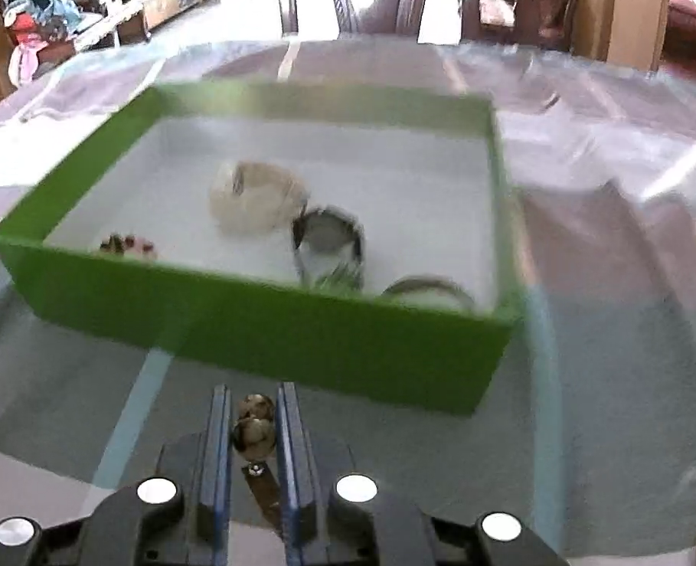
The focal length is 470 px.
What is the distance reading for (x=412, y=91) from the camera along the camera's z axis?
318mm

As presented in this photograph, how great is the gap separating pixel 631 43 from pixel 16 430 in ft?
7.700

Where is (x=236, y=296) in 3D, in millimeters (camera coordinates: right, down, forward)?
(-46, 5, 193)

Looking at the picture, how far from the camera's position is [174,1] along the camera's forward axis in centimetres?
346.4

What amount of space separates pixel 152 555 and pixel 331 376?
0.163m

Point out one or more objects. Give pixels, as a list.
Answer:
- brown wooden bead bracelet (254, 430)

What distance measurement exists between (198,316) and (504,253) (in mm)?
146

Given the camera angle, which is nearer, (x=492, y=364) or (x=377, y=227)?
(x=492, y=364)

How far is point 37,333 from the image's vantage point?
0.255 metres

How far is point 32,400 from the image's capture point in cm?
22.1

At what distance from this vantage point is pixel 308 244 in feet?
0.957

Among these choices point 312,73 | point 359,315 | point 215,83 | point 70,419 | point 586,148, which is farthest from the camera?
point 312,73

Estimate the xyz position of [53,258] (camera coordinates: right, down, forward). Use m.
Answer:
(-0.148, -0.013, 0.207)

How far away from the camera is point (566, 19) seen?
6.613 feet

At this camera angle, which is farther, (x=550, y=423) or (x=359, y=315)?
(x=550, y=423)

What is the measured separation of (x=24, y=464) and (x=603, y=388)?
315mm

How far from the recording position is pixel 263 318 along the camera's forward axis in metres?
0.201

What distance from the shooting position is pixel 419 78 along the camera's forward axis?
513 millimetres
